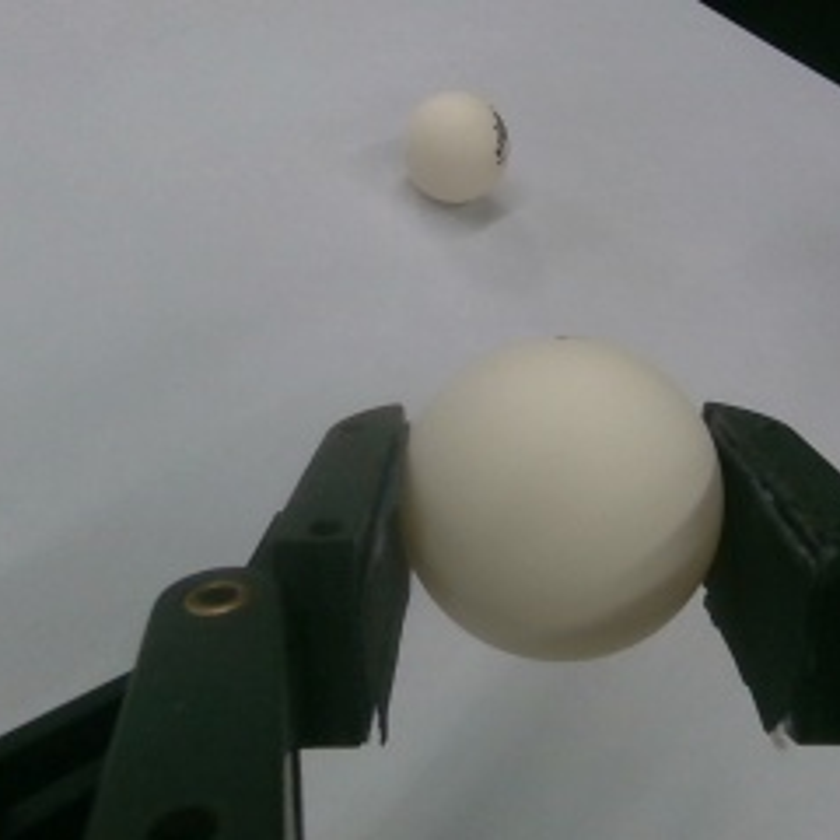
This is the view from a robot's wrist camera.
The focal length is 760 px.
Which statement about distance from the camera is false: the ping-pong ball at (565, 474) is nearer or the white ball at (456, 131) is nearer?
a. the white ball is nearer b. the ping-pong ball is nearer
a.

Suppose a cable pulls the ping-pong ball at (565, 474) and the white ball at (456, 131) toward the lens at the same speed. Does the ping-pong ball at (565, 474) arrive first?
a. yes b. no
a.

